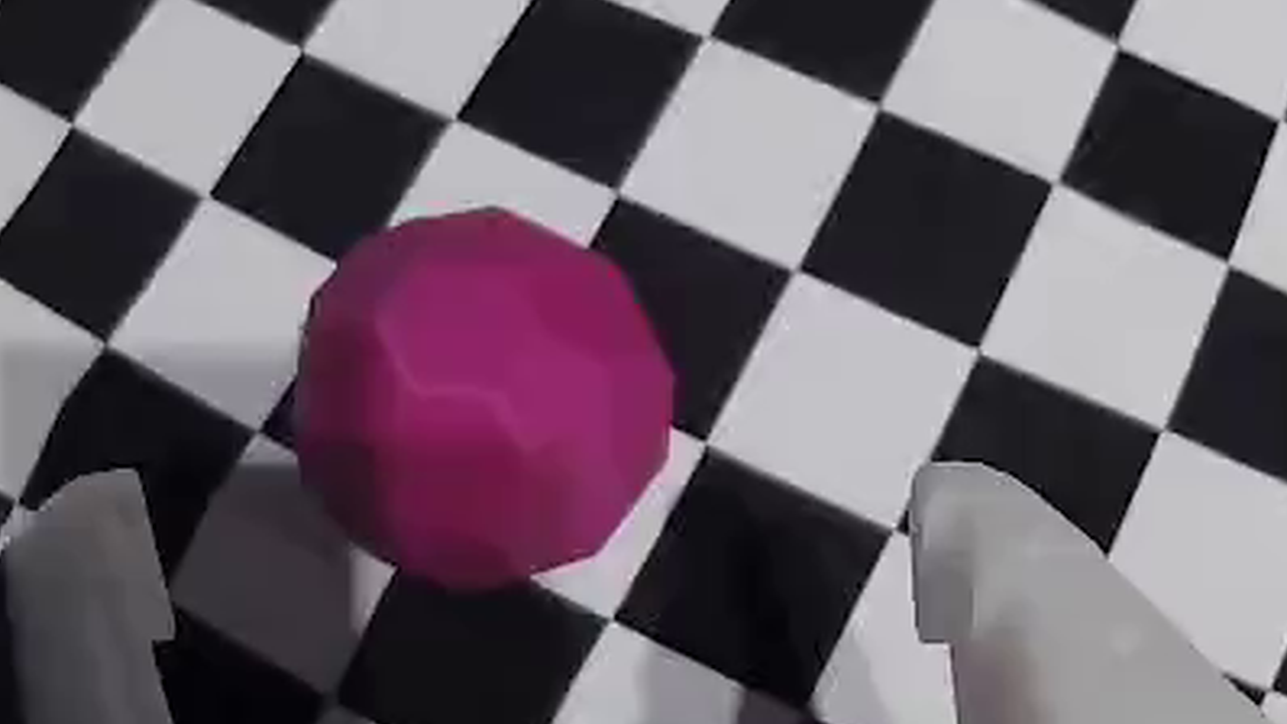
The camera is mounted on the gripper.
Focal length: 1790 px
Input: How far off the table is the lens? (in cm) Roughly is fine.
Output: The camera is at 16 centimeters.
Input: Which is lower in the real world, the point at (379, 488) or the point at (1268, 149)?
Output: It's the point at (1268, 149).
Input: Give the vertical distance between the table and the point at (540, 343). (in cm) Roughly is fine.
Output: Its height is 3 centimeters.
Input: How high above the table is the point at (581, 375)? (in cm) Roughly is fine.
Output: Its height is 3 centimeters.
